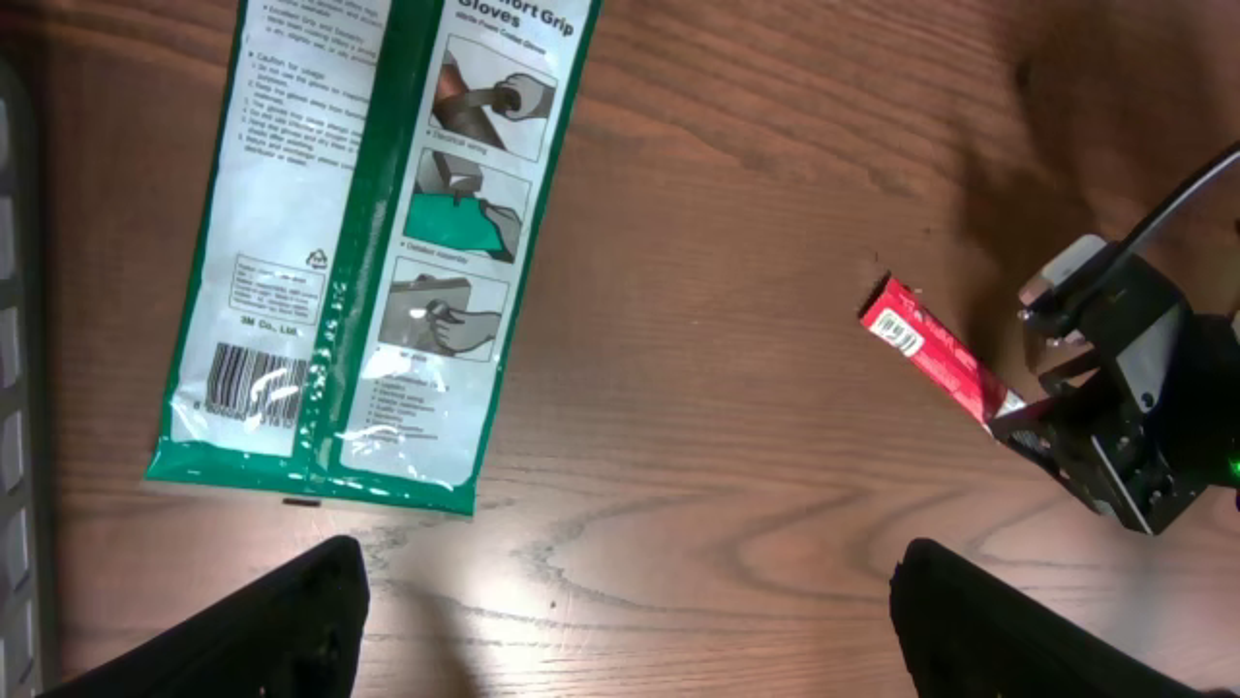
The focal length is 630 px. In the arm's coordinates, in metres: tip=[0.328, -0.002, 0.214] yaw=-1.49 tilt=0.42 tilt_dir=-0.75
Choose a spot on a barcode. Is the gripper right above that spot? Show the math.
Barcode: pixel (256, 379)
Going straight down, the gripper lands at: (480, 345)
Error right in the image ≈ -0.093 m
Error up in the image ≈ -0.012 m
Image right, in the arm's axes = (cos(yaw), sin(yaw)) = (cos(-1.49), sin(-1.49)) = (0.081, -0.997)
Image up, in the arm's axes = (-sin(yaw), cos(yaw)) = (0.997, 0.081)
Move = error right × image right + error up × image up = -0.093 × (0.081, -0.997) + (-0.012) × (0.997, 0.081) = (-0.019, 0.092) m
New position = tip + move = (0.328, -0.002) + (-0.019, 0.092) = (0.309, 0.090) m
Distance to move = √((-0.019)² + 0.092²) = 0.094 m
Lined up (within 0.02 m)? 0.094 ≥ 0.02, so no
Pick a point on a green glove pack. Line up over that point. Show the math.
Green glove pack: pixel (394, 123)
Going straight down, the gripper lands at: (480, 345)
Error right in the image ≈ -0.032 m
Error up in the image ≈ 0.095 m
Image right, in the arm's axes = (cos(yaw), sin(yaw)) = (cos(-1.49), sin(-1.49)) = (0.081, -0.997)
Image up, in the arm's axes = (-sin(yaw), cos(yaw)) = (0.997, 0.081)
Move = error right × image right + error up × image up = -0.032 × (0.081, -0.997) + 0.095 × (0.997, 0.081) = (0.092, 0.040) m
New position = tip + move = (0.328, -0.002) + (0.092, 0.040) = (0.420, 0.038) m
Distance to move = √(0.092² + 0.040²) = 0.100 m
Lined up before moving (within 0.02 m)? 0.100 ≥ 0.02, so no
